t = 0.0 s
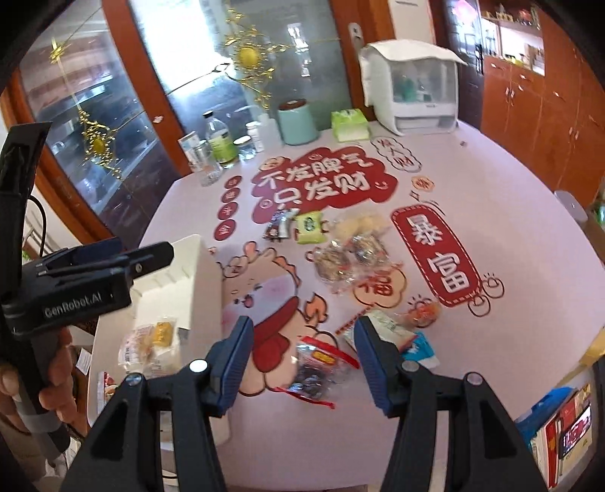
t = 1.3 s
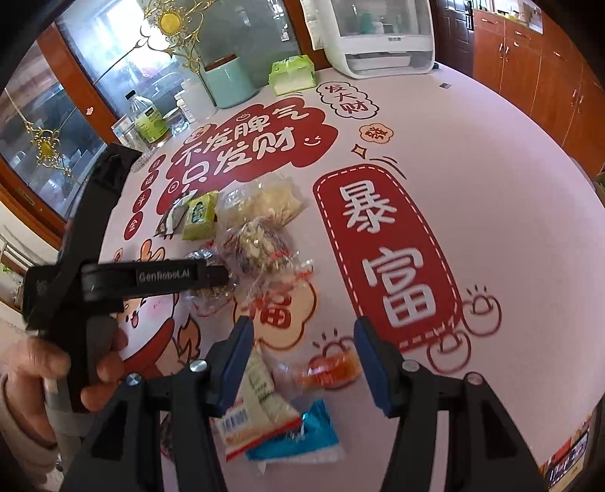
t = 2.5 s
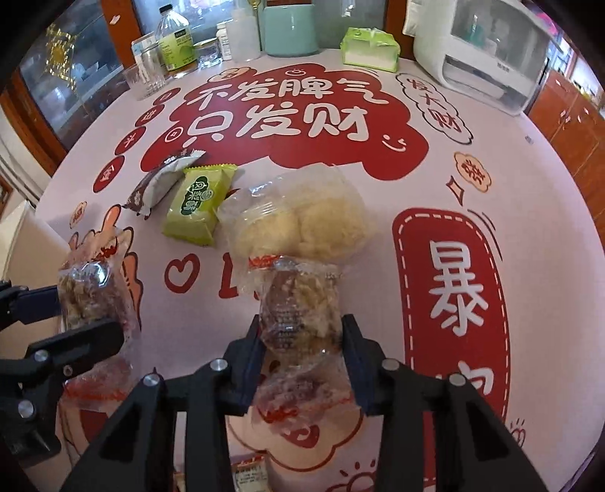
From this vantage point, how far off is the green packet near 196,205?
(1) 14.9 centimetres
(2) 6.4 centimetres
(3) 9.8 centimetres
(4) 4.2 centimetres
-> (1)
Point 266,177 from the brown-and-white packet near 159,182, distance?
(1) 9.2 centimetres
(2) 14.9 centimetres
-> (1)
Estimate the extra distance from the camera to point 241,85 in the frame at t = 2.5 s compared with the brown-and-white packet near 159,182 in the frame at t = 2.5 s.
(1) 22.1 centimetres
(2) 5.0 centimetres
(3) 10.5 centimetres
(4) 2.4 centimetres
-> (3)
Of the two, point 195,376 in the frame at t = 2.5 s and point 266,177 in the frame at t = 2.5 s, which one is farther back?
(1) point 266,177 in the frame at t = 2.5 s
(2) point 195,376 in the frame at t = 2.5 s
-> (1)
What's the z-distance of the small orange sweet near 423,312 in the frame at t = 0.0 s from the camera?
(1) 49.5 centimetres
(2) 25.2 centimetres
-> (2)
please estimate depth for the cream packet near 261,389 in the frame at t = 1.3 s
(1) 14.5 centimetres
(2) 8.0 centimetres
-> (1)
